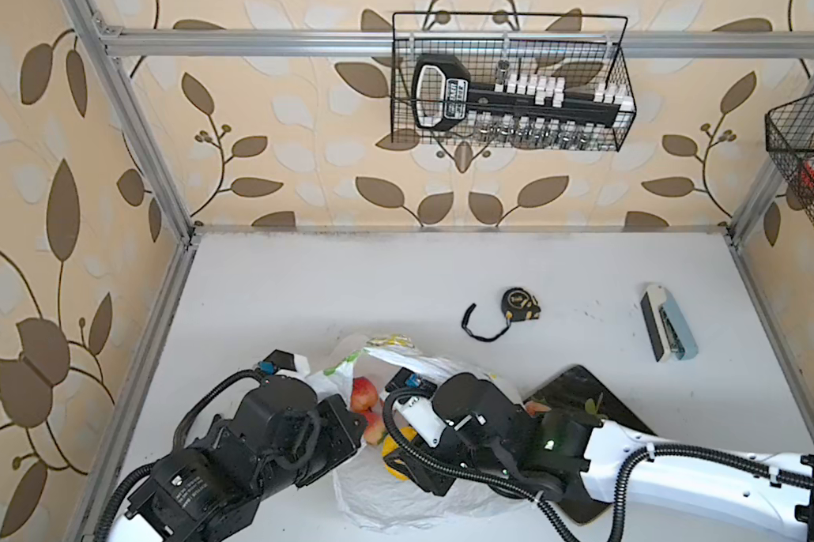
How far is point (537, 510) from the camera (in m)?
0.549
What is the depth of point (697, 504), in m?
0.488
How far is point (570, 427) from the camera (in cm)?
57.5
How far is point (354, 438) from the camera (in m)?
0.622
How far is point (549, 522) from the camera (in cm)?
54.2
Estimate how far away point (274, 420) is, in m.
0.515
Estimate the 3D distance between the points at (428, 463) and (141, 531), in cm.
24.5
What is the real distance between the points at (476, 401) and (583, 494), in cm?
13.3
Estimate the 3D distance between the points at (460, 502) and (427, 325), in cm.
38.4
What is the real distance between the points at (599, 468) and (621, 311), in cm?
61.2
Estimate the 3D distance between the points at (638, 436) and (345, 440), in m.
0.294
